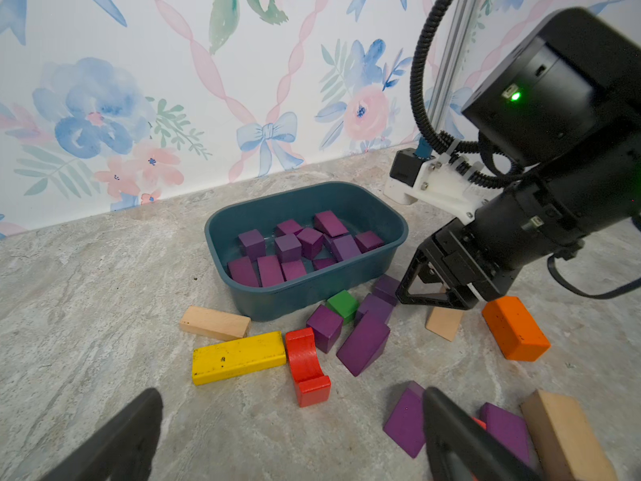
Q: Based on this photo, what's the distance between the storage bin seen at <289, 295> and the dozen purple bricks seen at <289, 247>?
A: roughly 3.4in
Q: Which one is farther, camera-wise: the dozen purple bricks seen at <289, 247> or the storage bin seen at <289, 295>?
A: That's the dozen purple bricks.
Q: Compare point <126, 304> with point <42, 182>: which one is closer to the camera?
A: point <126, 304>
